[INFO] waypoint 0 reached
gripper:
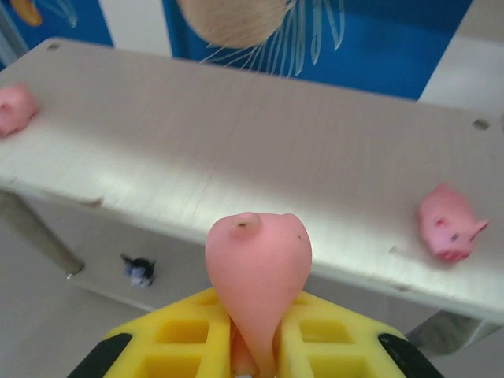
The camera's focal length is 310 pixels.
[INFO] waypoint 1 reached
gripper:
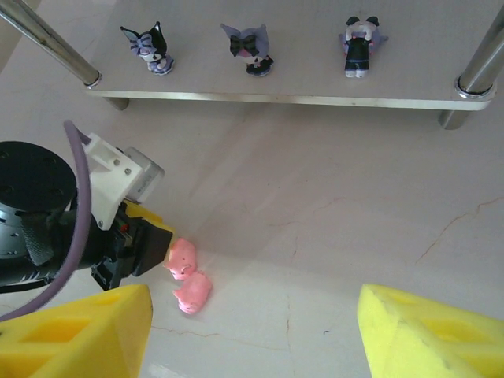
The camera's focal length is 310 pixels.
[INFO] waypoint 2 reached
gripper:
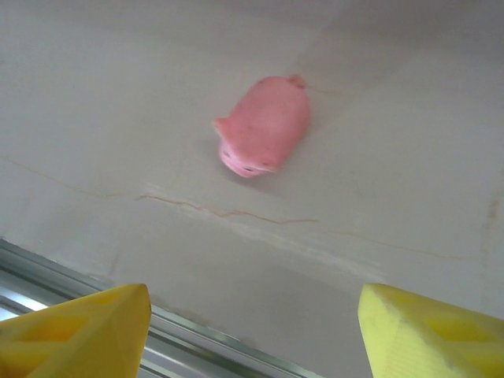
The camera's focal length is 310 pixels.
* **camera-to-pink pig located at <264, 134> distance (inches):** 4.9
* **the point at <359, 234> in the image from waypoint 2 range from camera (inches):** 5.9
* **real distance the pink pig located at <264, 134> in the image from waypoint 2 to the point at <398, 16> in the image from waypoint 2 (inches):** 2.9
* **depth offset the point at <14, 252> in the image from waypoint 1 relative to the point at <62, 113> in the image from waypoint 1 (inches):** -12.3
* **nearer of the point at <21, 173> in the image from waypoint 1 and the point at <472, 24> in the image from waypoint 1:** point at <21, 173> in the image from waypoint 1
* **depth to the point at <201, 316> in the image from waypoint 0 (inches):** 2.8
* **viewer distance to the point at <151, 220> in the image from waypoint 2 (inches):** 6.8
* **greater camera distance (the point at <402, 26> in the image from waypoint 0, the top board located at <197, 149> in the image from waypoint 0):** point at <402, 26> in the image from waypoint 0
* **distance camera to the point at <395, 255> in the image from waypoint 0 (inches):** 8.0
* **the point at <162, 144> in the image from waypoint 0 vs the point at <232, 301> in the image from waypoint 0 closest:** point at <232, 301> in the image from waypoint 0
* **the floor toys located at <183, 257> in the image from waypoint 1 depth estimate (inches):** 14.3
